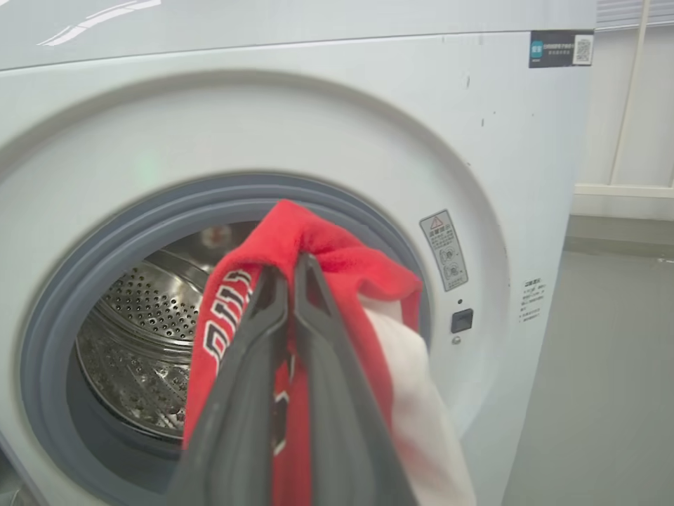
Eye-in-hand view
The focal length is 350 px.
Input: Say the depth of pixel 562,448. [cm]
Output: Its depth is about 73.8 cm.
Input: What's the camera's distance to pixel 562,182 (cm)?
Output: Somewhere near 31.1 cm.
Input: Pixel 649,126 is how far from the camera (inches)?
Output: The camera is 65.8 in from pixel 649,126.
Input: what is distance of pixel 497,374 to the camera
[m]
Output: Maybe 0.380 m.
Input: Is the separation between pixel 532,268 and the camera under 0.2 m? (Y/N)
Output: N
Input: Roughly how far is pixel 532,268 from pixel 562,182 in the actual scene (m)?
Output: Around 0.080 m, point to point.
